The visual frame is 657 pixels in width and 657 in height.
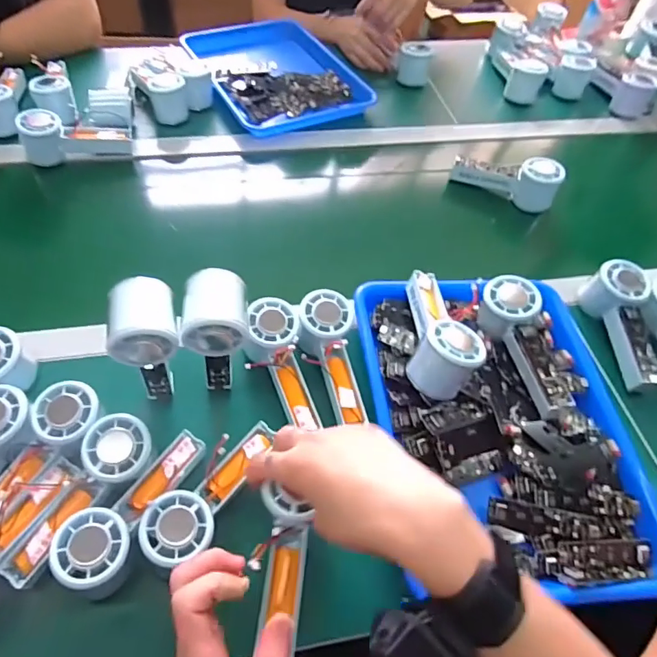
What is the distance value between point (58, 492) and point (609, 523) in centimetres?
50.0

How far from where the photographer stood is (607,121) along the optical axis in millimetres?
979

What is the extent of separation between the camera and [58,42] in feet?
2.657

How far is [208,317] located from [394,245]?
0.553 m

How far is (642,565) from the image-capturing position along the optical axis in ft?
1.566

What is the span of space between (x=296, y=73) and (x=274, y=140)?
0.575 feet

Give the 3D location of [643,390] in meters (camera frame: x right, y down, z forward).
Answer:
(0.353, 0.068, 0.598)

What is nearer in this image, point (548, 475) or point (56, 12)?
point (548, 475)

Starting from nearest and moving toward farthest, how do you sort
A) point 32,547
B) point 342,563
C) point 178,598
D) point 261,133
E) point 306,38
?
point 178,598, point 32,547, point 342,563, point 261,133, point 306,38

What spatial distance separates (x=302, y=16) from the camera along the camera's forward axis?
3.562 feet

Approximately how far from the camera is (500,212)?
801mm

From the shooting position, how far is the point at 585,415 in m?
0.559

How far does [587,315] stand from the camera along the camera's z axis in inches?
25.97

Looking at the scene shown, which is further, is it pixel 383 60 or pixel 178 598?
pixel 383 60

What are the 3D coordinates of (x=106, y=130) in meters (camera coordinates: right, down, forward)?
(-0.325, -0.289, 0.683)

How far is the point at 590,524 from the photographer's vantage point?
47.6cm

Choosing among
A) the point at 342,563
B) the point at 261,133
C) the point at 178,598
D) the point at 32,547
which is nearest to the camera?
the point at 178,598

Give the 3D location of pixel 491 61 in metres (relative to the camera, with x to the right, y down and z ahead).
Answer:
(0.330, -0.550, 1.026)

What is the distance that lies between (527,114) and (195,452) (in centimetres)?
89.0

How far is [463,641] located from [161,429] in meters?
0.317

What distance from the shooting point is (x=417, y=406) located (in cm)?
51.6

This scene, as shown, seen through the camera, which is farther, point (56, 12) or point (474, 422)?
point (56, 12)

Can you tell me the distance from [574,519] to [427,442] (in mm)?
141
